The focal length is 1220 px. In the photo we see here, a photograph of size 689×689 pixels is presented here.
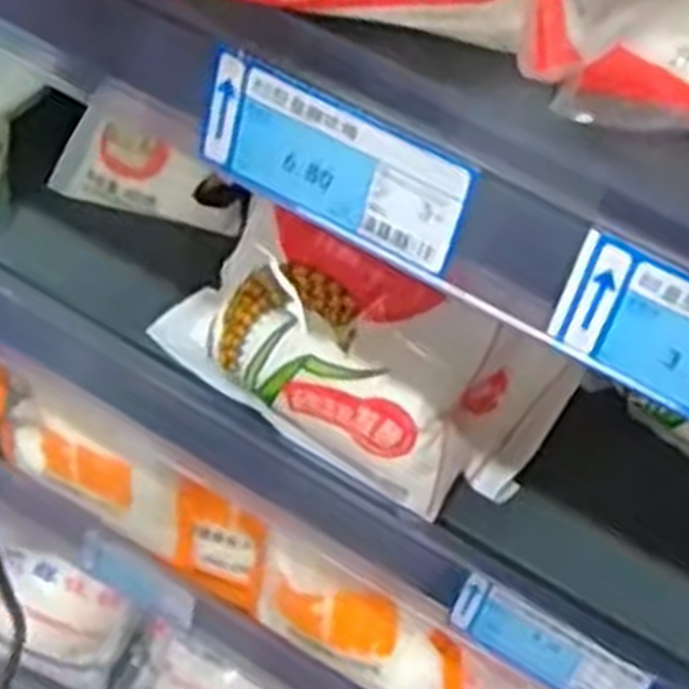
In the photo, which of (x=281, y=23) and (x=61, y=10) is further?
(x=61, y=10)

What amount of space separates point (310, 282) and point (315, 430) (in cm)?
6.1

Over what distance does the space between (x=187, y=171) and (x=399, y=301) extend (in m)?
0.146

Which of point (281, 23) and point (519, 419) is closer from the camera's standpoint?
point (281, 23)

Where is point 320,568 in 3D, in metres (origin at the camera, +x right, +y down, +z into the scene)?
(-0.012, 0.116, 0.638)

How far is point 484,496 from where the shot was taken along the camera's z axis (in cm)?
50.8

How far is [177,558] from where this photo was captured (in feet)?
2.369

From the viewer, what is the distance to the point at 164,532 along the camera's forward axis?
714 millimetres

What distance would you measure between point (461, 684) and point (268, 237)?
0.287 meters

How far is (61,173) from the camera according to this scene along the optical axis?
1.924 feet

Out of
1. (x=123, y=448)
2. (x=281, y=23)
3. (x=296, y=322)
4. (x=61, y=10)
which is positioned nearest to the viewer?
(x=281, y=23)

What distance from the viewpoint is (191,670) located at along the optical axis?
89.0 centimetres

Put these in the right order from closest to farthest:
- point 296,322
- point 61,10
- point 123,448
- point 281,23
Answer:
point 281,23 → point 61,10 → point 296,322 → point 123,448

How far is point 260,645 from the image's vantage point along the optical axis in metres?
0.991

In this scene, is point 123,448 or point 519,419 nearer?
point 519,419

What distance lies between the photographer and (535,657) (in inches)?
19.66

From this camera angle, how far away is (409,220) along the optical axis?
341 mm

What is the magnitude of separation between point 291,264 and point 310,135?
149 mm

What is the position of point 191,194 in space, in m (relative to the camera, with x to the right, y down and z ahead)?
(-0.073, -0.071, 0.577)

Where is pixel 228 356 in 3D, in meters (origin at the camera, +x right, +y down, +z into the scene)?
(-0.049, 0.005, 0.518)

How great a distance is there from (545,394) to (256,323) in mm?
125

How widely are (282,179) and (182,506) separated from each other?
0.384 m

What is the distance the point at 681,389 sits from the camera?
0.322m
